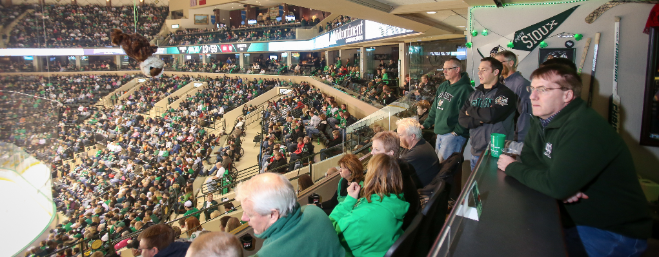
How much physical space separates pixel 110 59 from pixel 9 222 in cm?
3428

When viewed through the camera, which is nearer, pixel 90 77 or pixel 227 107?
pixel 227 107

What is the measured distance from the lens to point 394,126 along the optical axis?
19.4ft

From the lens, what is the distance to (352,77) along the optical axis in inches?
654

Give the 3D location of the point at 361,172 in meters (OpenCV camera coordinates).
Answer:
(0.24, 0.33, 2.72)

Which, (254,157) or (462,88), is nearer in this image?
(462,88)

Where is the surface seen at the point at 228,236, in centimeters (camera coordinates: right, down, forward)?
(-42, 44, 151)

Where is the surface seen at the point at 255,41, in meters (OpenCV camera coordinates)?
(-5.54, -6.53, 27.23)

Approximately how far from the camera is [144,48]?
6.39 metres

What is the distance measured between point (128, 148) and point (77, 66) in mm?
24762

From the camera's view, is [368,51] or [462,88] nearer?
[462,88]

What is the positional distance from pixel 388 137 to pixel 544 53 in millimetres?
2826

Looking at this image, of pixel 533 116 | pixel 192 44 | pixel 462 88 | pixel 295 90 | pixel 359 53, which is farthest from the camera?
pixel 192 44

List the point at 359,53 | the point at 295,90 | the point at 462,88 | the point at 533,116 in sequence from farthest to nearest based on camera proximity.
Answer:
the point at 359,53 → the point at 295,90 → the point at 462,88 → the point at 533,116

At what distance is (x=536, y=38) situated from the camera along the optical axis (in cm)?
446

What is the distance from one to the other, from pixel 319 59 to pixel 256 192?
2553 centimetres

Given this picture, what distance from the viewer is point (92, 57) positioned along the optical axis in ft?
117

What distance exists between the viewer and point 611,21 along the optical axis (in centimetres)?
402

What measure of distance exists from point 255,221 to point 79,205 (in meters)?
12.2

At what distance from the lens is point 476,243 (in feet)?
3.91

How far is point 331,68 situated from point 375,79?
25.0ft

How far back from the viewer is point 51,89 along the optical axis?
26.8m

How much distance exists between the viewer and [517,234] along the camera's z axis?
1242 mm
